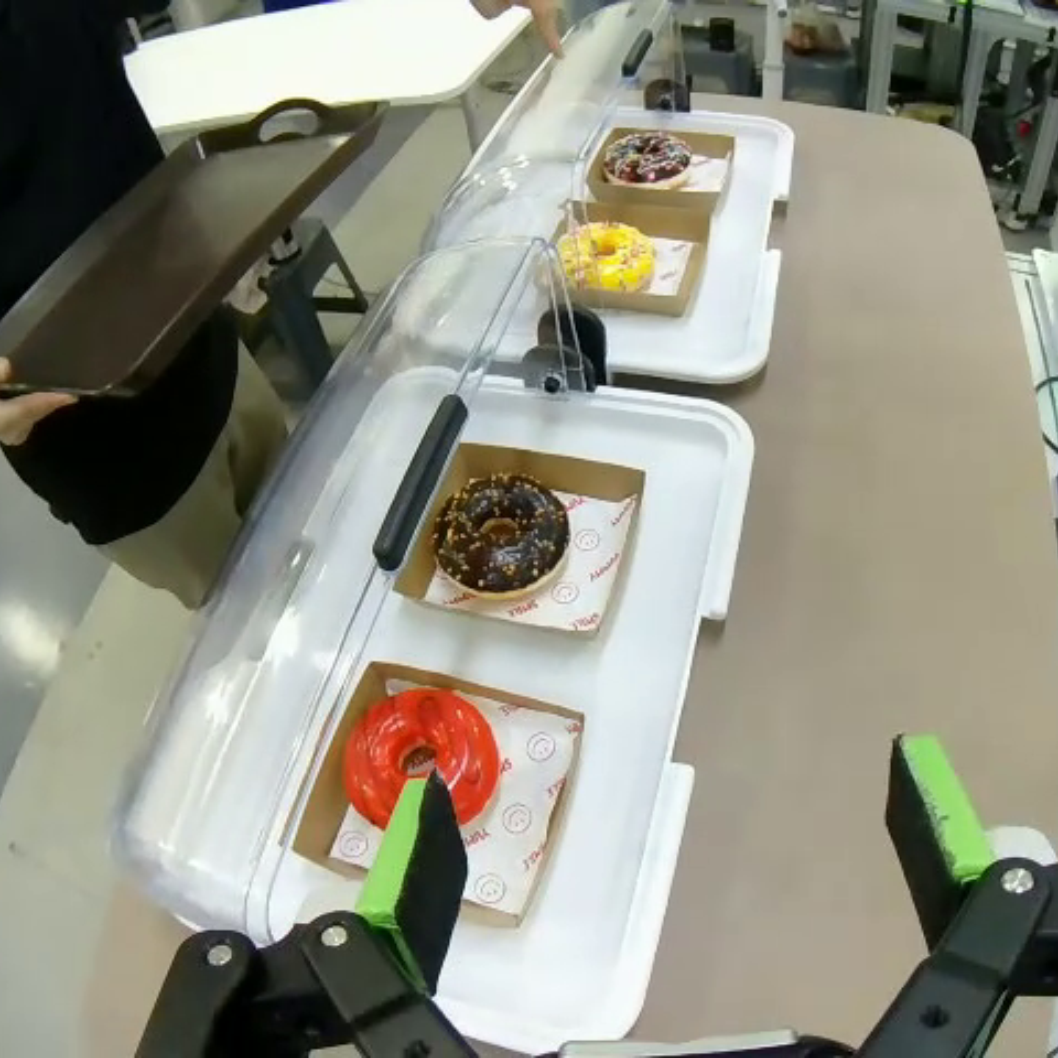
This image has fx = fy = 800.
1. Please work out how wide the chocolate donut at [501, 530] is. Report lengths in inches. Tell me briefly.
Around 4 inches, I'd say.
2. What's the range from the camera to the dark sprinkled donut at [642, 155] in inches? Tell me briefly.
Estimated at 30 inches.
